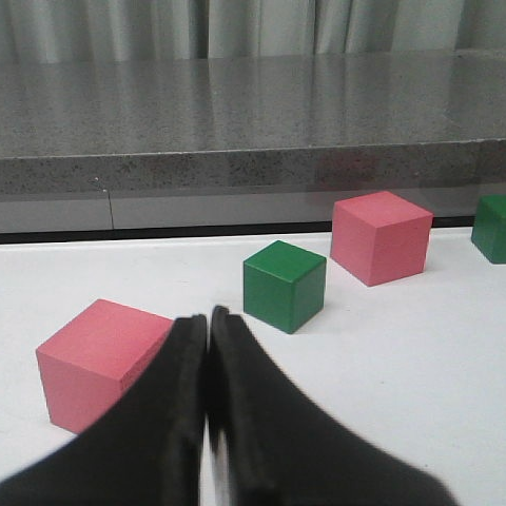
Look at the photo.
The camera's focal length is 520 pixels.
The width of the pink cube at [381, 231] is 3.3 inches.
